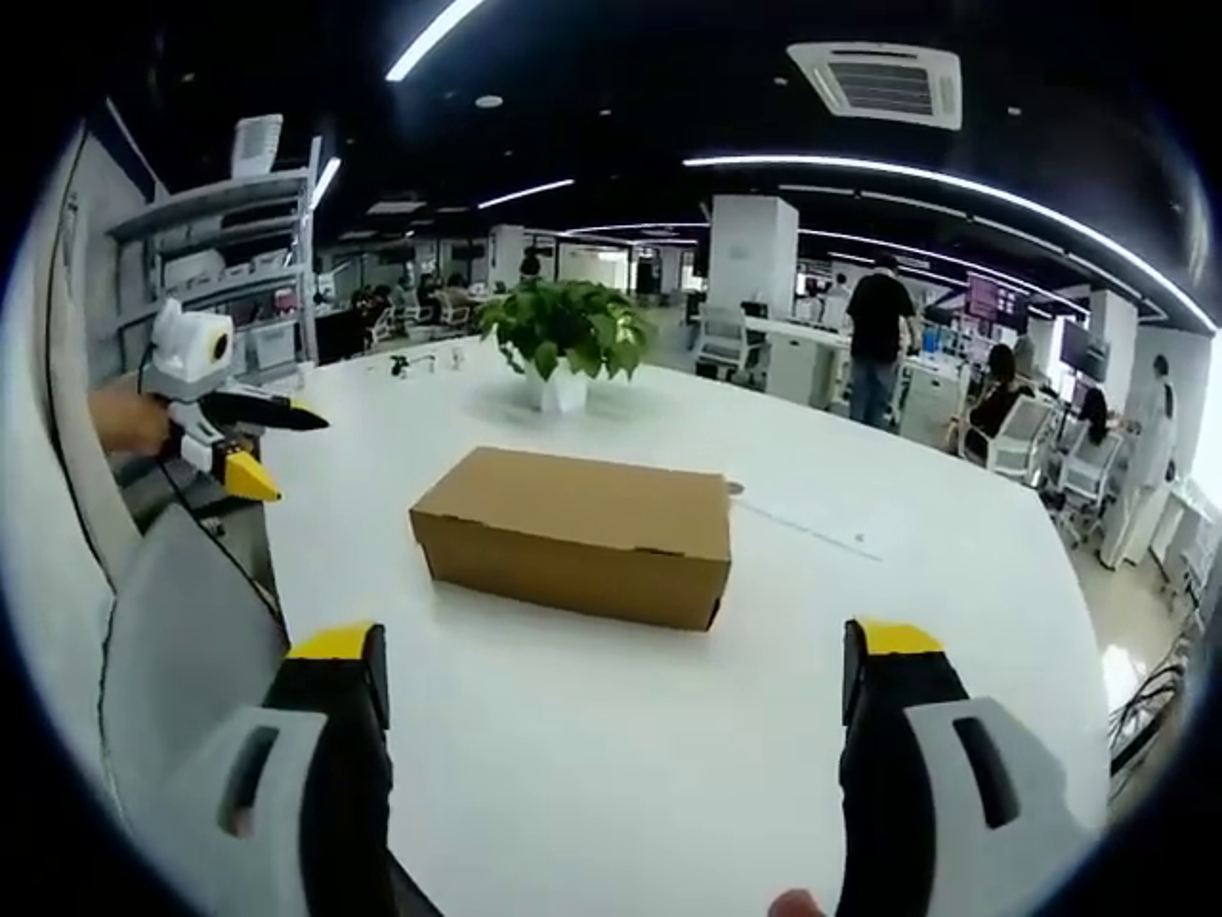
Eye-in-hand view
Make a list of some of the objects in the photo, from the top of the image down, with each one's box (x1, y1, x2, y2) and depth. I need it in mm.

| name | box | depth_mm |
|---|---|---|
| green potted plant | [479, 281, 655, 413] | 765 |
| white office chair | [437, 290, 472, 331] | 5213 |
| white office chair | [693, 304, 760, 380] | 3318 |
| white office chair | [369, 306, 395, 346] | 4726 |
| white desk | [747, 317, 968, 447] | 2843 |
| brown cardboard box | [411, 447, 729, 630] | 329 |

